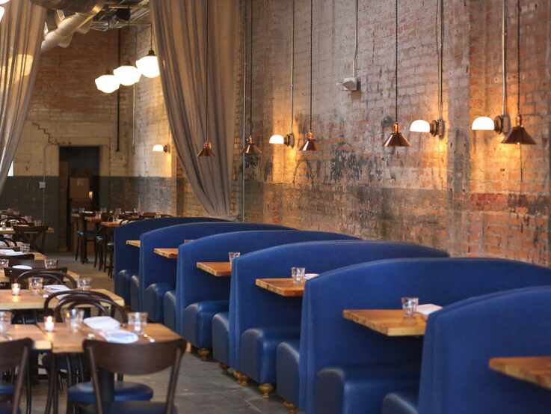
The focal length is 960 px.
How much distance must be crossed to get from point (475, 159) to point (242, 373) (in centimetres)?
306

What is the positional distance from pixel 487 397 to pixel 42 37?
9027 millimetres

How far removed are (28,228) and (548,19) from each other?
28.2ft

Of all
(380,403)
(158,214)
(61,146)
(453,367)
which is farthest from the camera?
(61,146)

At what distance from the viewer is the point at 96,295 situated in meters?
5.54

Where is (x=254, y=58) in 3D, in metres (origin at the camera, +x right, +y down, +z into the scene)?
(-0.31, -2.16, 14.03)

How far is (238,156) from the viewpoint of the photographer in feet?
47.6

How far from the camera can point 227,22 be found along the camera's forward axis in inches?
500

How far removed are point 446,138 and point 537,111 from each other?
1.39m

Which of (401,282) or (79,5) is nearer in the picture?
(401,282)

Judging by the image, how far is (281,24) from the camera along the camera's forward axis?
13.2 metres

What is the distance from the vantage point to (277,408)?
6259 millimetres

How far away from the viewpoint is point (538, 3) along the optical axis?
7733mm

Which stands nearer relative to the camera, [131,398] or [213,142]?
[131,398]

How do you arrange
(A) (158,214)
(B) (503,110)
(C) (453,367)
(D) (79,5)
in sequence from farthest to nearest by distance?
(A) (158,214) > (D) (79,5) > (B) (503,110) > (C) (453,367)

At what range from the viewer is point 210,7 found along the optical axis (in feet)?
41.4

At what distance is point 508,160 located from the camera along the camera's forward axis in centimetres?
809

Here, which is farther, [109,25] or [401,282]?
[109,25]

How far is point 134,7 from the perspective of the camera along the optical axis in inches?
677

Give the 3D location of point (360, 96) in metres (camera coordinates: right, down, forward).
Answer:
(0.96, -1.25, 10.90)

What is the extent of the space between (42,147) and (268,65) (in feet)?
26.2

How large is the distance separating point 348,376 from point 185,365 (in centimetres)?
267

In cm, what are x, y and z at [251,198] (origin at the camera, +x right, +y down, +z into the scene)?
(-35, -13, 1420)
